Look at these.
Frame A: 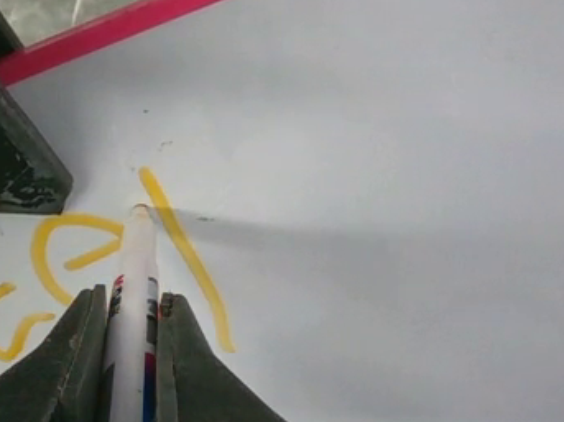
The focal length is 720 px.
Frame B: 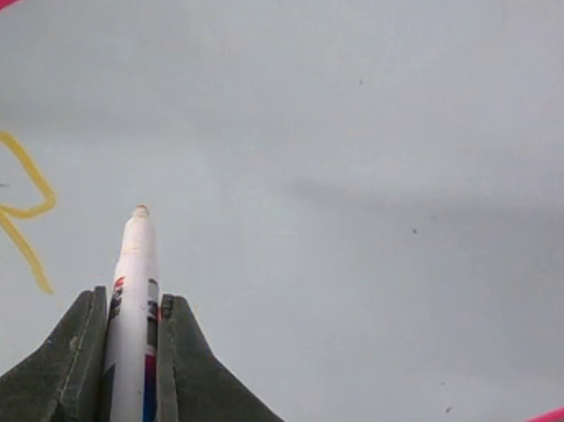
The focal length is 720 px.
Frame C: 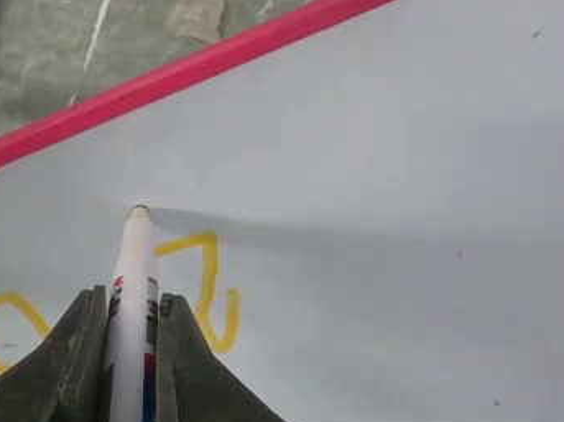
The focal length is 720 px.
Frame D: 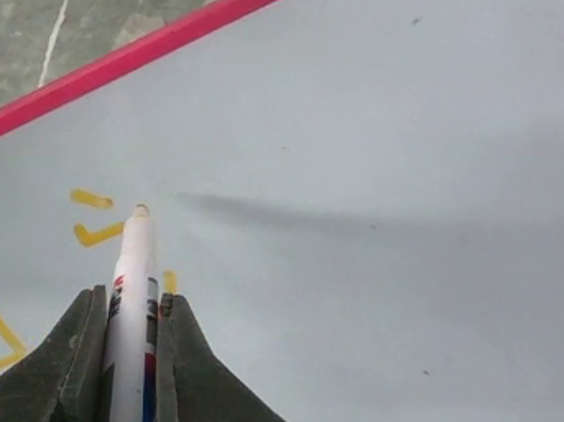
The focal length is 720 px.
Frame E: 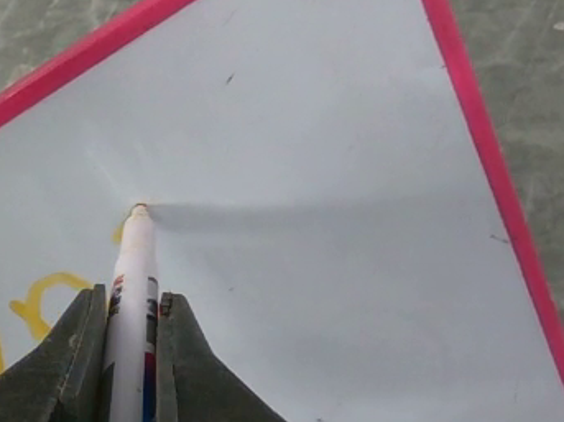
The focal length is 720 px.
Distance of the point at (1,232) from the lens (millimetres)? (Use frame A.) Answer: 178 mm.
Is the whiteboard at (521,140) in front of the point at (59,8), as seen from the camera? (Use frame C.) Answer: yes
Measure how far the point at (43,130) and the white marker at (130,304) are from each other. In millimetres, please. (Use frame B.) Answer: Roughly 134 mm.
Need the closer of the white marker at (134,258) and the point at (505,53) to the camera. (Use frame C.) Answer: Going with the white marker at (134,258).
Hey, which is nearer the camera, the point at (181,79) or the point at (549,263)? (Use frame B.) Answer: That would be the point at (181,79).
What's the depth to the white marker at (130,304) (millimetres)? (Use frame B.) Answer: It's 125 mm away.
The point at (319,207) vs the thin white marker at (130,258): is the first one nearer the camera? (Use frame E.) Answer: no
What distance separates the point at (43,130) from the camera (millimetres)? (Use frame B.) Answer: Roughly 238 mm.
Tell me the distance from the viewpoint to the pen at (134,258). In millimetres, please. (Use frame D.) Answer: I'd estimate 146 mm.
